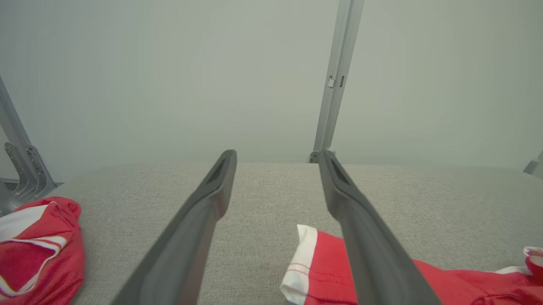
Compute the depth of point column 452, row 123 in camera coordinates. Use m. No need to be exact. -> about 0.73 metres
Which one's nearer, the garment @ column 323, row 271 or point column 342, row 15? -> the garment @ column 323, row 271
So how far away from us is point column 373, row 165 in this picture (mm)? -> about 444 millimetres
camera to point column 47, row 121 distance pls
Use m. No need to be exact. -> about 0.62 metres
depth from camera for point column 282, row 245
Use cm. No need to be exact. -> about 25 centimetres
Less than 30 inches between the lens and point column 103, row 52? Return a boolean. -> true
